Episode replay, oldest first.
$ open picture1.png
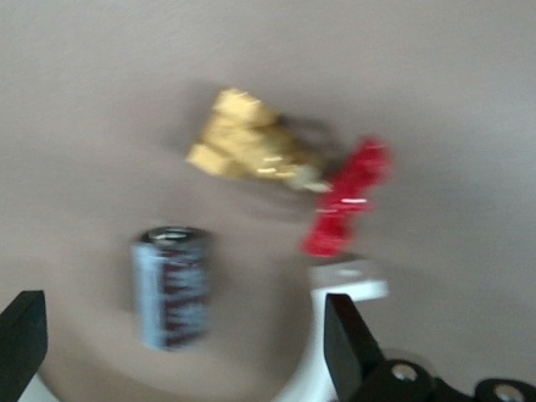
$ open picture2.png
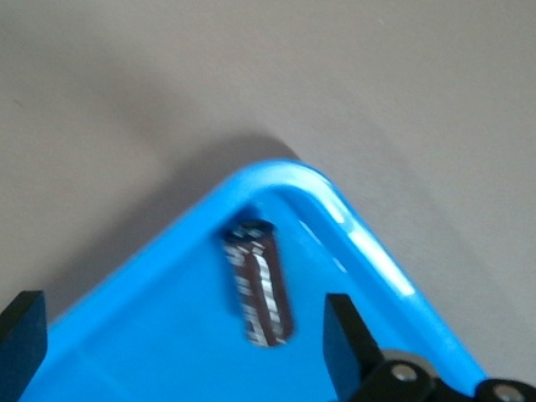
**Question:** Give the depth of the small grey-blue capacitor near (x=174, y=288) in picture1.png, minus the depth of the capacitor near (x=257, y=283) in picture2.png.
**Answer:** -38 mm.

